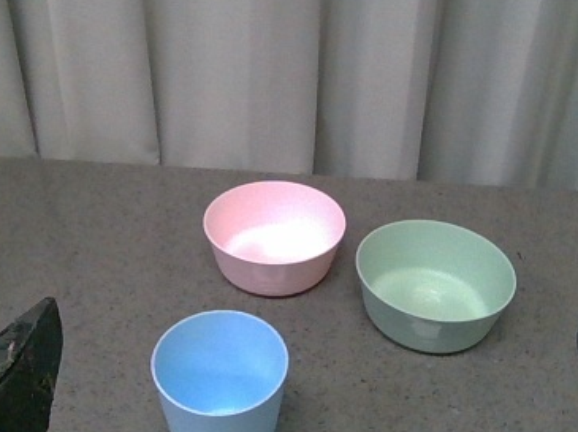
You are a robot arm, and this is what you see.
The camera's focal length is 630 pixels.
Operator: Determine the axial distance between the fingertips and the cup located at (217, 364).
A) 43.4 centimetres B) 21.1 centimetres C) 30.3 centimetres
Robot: B)
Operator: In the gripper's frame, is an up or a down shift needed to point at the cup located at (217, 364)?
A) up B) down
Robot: B)
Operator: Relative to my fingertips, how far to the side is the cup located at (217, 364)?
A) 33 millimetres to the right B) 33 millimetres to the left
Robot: B)
